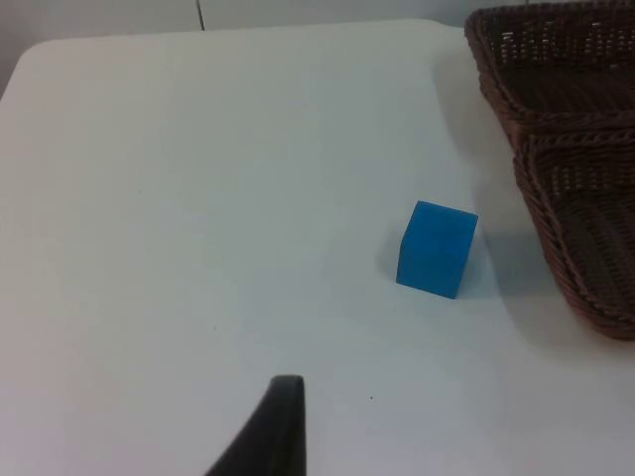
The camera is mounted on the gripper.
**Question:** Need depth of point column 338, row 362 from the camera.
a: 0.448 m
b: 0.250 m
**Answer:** a

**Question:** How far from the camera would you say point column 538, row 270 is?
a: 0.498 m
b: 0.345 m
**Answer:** a

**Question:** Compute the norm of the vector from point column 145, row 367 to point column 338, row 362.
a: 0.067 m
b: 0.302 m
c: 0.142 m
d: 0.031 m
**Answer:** c

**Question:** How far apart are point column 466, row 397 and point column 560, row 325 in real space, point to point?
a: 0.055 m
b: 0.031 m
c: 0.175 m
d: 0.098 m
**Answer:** d

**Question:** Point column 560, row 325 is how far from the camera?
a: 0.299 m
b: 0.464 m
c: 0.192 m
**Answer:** b

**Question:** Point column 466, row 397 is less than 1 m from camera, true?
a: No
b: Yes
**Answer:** b

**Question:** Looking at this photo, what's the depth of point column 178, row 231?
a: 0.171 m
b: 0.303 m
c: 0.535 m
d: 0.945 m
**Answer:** c

